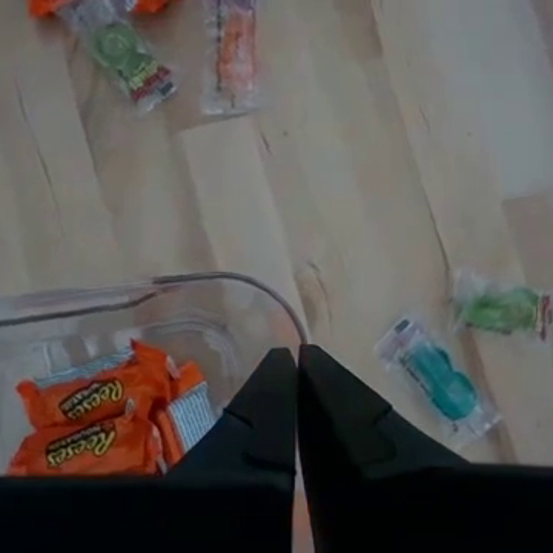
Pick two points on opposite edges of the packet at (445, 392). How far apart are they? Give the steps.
Actual span ≈ 7.9 cm
Edge pixels: (391, 330), (482, 434)
Span in the image = √((482 - 391)² + (434 - 330)²) = 138 px
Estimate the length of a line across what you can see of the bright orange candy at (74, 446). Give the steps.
Actual span ≈ 6.8 cm
Edge pixels: (18, 448), (159, 444)
Span in the image = √((159 - 18)² + (448 - 444)²) = 141 px
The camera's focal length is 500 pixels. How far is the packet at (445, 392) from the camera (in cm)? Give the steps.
Distance = focal length · actual span / span in the image = 500 · 7.9 / 138 = 28.6 cm
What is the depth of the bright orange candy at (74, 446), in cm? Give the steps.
Distance = focal length · actual span / span in the image = 500 · 6.8 / 141 = 24.1 cm
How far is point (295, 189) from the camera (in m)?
0.289
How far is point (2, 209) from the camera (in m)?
0.267
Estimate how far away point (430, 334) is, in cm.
28.8
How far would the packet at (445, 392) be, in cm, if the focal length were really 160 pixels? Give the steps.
Distance = focal length · actual span / span in the image = 160 · 7.9 / 138 = 9.2 cm
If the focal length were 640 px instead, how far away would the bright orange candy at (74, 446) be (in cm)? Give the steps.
Distance = focal length · actual span / span in the image = 640 · 6.8 / 141 = 30.9 cm
